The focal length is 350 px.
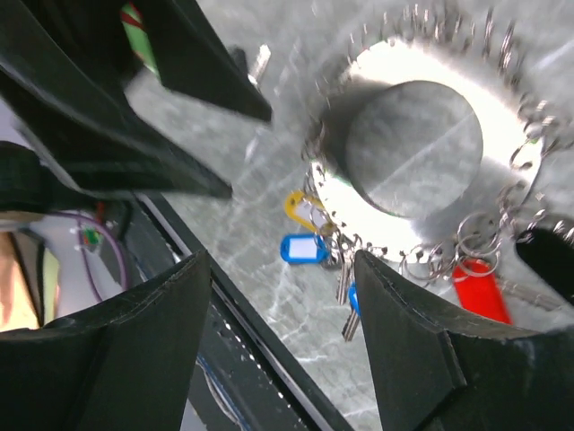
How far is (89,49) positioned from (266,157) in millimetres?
157

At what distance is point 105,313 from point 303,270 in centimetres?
20.4

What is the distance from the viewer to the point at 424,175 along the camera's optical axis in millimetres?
216

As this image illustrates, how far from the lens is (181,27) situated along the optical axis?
0.182m

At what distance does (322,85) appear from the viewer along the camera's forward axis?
0.261m

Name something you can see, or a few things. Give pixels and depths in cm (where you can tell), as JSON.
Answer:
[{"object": "keyring", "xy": [534, 149]}, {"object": "small dark key", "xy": [259, 63], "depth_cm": 30.1}]

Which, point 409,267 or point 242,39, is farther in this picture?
point 242,39

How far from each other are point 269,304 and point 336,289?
0.237ft

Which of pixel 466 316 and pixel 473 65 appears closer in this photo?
pixel 466 316

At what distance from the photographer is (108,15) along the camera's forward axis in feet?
0.553

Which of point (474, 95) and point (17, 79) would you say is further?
point (474, 95)

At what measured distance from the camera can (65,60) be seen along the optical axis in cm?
13.2

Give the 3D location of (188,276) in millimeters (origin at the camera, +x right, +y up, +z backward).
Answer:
(-35, -21, -119)

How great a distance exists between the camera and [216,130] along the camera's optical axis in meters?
0.340

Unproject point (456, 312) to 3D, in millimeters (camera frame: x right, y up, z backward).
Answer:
(38, -23, -82)

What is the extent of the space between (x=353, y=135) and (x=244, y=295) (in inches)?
6.96

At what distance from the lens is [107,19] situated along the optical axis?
169 mm

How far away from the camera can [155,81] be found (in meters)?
0.407
